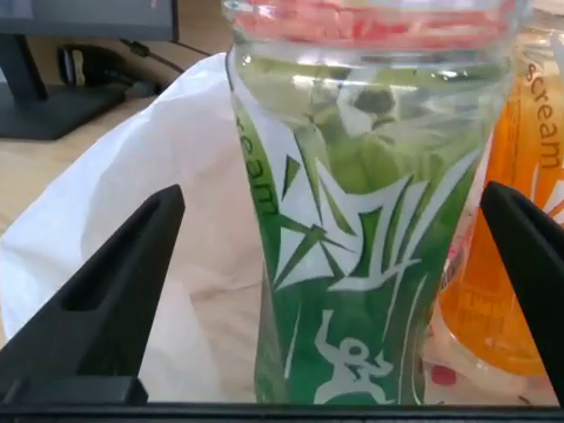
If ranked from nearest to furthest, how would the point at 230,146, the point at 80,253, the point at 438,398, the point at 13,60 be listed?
the point at 80,253 → the point at 438,398 → the point at 230,146 → the point at 13,60

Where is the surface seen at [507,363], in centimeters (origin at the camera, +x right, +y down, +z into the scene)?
(10.0, 6.8, 16.6)

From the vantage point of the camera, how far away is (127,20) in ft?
1.470

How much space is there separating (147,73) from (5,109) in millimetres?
198

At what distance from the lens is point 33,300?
0.125 metres

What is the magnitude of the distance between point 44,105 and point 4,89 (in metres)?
0.116

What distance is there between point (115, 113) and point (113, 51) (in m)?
0.128

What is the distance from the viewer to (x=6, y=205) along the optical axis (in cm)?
36.9

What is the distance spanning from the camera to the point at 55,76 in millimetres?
635

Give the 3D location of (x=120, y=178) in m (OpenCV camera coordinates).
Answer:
(-0.065, -0.013, 0.162)

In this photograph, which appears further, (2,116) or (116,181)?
(2,116)

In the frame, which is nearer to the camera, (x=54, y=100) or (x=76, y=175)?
(x=76, y=175)

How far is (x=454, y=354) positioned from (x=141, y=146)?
0.175 metres

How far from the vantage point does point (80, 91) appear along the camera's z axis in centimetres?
61.3

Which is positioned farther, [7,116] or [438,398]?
[7,116]

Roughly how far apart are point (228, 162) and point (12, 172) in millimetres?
319

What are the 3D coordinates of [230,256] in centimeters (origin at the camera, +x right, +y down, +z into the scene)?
(-3.1, 2.8, 24.3)

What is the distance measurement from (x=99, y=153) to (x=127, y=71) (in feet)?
1.852

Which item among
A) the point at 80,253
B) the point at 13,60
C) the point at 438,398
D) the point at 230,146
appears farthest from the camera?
the point at 13,60

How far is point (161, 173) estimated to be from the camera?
0.188m

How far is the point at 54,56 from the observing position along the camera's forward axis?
0.605 meters

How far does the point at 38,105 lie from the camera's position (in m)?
0.570

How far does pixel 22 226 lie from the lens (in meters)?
0.135
